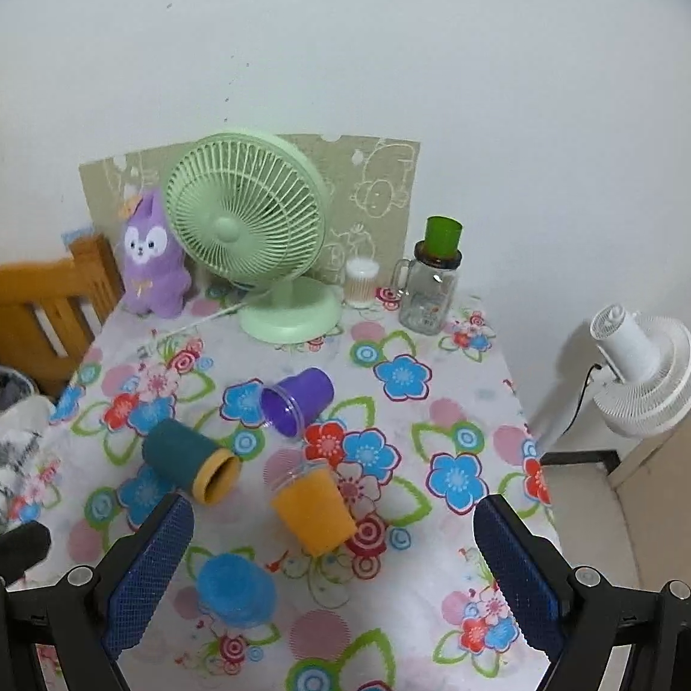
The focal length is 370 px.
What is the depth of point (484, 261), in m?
0.632
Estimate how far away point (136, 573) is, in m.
0.075
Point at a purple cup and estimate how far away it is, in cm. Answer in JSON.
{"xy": [298, 400], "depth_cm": 41.9}
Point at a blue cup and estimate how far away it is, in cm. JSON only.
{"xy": [235, 588], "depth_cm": 26.6}
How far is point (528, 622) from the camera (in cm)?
7.1
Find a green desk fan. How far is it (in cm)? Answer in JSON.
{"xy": [246, 225], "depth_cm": 37.4}
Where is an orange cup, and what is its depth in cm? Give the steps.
Location: (315, 514)
Edges: (295, 478), (337, 547)
Size in the image = sqrt((337 - 295)^2 + (547 - 478)^2) = 81 px
Physical size: about 7.7 cm
Depth = focal length * physical size / size in the image = 370 * 7.7 / 81 = 35.2 cm
